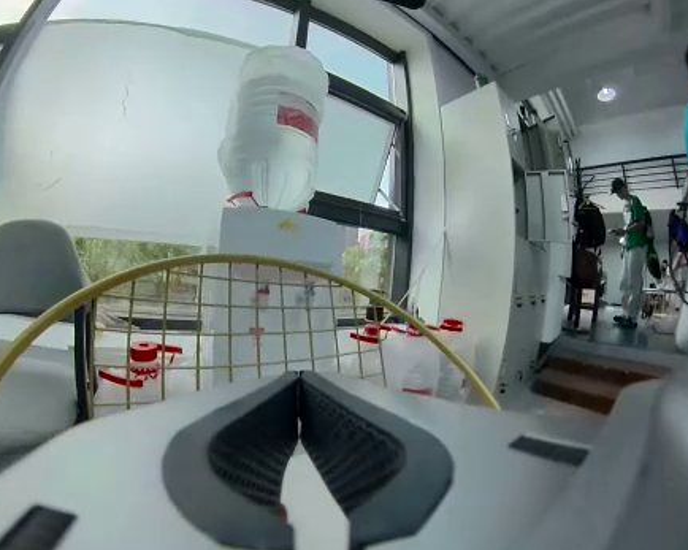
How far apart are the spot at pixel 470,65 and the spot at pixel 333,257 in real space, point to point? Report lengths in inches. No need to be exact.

Approximately 97 in.

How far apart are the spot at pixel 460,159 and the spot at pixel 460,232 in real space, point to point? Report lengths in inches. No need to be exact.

Approximately 17 in.

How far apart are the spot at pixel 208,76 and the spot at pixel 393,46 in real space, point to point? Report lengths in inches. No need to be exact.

Approximately 59 in.

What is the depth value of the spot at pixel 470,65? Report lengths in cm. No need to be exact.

Roughly 166 cm.

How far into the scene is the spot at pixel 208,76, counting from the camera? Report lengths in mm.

The depth is 843 mm.

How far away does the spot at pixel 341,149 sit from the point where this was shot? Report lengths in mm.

Its depth is about 1360 mm.

